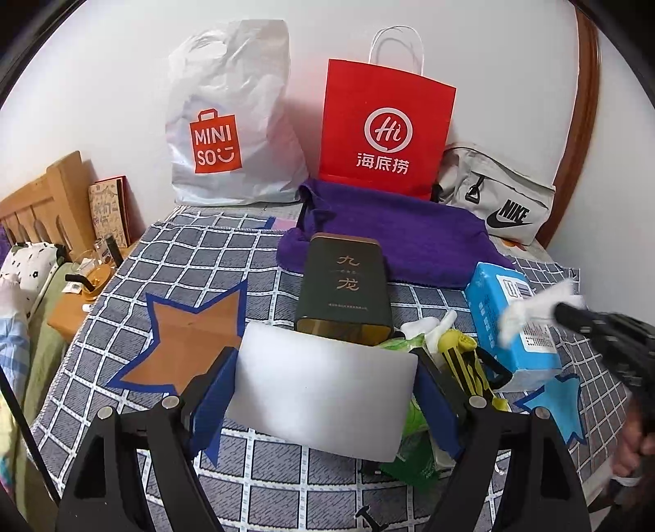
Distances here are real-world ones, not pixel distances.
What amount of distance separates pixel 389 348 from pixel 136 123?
0.73 m

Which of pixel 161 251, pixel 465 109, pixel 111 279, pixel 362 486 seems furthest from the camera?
pixel 465 109

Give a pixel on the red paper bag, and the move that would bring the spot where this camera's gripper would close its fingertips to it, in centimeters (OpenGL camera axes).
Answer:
(387,127), offset (10.9, 30.3, -22.9)

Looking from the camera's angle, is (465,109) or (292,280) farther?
(465,109)

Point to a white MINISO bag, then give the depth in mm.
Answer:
[229, 123], 284 mm

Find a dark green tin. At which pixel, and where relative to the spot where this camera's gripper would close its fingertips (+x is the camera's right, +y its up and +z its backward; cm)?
(343, 286), offset (1.7, 3.3, -8.2)

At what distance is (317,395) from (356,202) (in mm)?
401

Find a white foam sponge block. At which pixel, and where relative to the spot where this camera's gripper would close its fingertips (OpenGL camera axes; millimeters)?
[323,384], offset (0, -7, 32)

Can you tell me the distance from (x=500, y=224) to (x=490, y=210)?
4.4 centimetres

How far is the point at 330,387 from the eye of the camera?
98 millimetres

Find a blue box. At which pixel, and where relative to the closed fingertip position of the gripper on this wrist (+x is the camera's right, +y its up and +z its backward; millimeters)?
(485, 294), offset (194, 22, -126)

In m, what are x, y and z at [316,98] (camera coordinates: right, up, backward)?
(-0.014, 0.377, -0.411)

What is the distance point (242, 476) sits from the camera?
0.466 feet

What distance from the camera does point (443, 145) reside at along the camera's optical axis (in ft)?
1.22

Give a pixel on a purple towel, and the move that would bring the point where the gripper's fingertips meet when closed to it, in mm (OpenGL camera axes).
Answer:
[392,241], offset (108, 102, -248)

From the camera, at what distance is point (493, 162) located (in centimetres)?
38.4

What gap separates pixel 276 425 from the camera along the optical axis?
0.313 ft

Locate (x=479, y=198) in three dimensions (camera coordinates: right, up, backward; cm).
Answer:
(32.1, 17.6, -42.2)

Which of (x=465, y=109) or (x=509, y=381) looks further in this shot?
(x=465, y=109)

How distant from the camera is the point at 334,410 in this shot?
0.313ft

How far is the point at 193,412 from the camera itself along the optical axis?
0.218 feet

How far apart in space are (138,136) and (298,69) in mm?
433

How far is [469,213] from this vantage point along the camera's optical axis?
1.414ft
